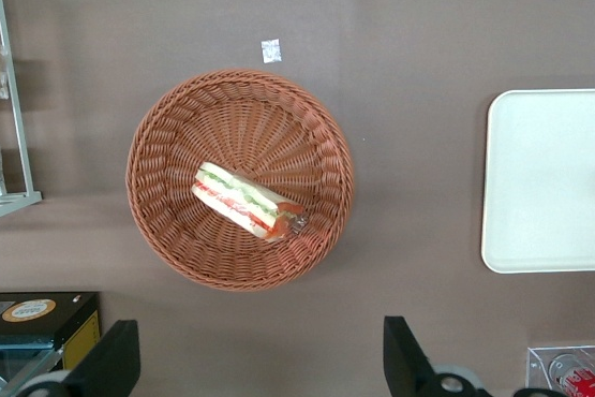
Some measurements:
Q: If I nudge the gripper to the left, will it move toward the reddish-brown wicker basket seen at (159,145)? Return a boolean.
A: true
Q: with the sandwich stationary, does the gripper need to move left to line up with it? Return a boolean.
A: true
